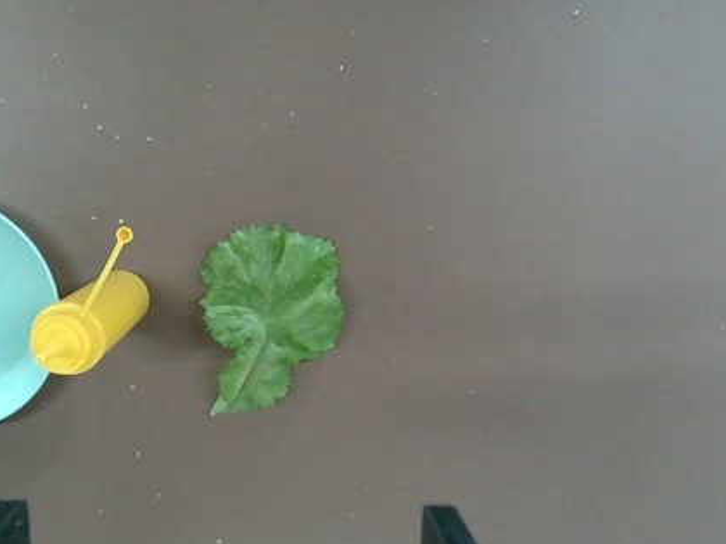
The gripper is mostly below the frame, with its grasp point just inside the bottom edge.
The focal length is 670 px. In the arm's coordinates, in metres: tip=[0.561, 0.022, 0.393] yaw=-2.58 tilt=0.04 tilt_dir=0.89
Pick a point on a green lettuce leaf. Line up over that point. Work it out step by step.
Green lettuce leaf: at (273, 308)
Where the gripper would land: (275, 290)
Error right in the image: about -0.001 m
Error up in the image: about -0.015 m
Image right, in the arm's axes = (cos(yaw), sin(yaw)) = (cos(-2.58), sin(-2.58)) = (-0.846, -0.533)
Image up, in the arm's axes = (-sin(yaw), cos(yaw)) = (0.533, -0.846)
Move = error right * image right + error up * image up = -0.001 * (-0.846, -0.533) + (-0.015) * (0.533, -0.846) = (-0.007, 0.013) m
Goal = tip + move = (0.561, 0.022) + (-0.007, 0.013) = (0.554, 0.035) m
Distance to move = sqrt((-0.007)^2 + 0.013^2) = 0.015 m
Lined up already (within 0.02 m)? 0.015 < 0.02, so yes
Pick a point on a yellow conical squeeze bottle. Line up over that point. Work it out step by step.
Yellow conical squeeze bottle: at (76, 330)
Where the gripper would land: (275, 290)
Error right in the image: about -0.118 m
Error up in the image: about -0.004 m
Image right, in the arm's axes = (cos(yaw), sin(yaw)) = (cos(-2.58), sin(-2.58)) = (-0.846, -0.533)
Image up, in the arm's axes = (-sin(yaw), cos(yaw)) = (0.533, -0.846)
Move = error right * image right + error up * image up = -0.118 * (-0.846, -0.533) + (-0.004) * (0.533, -0.846) = (0.098, 0.066) m
Goal = tip + move = (0.561, 0.022) + (0.098, 0.066) = (0.659, 0.088) m
Distance to move = sqrt(0.098^2 + 0.066^2) = 0.118 m
Lined up already (within 0.02 m)? 0.118 >= 0.02, so no
